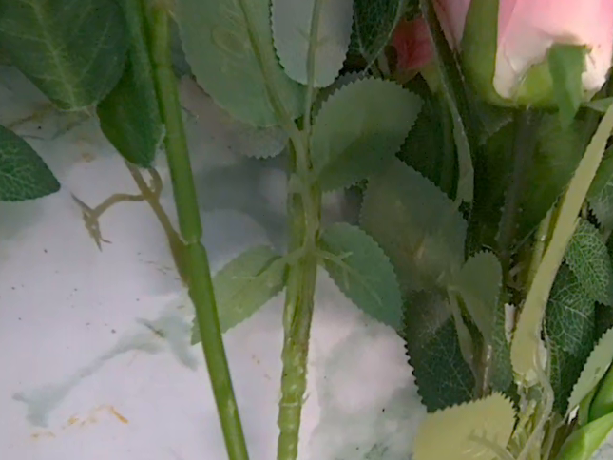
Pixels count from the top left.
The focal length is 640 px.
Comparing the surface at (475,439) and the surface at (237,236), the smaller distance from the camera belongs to the surface at (475,439).
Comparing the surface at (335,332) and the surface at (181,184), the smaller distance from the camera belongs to the surface at (181,184).
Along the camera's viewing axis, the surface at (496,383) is 18.0 centimeters out.
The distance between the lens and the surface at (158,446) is 19.3 centimeters.
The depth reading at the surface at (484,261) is 17.6 centimeters.
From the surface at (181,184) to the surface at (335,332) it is 8.4 centimeters.
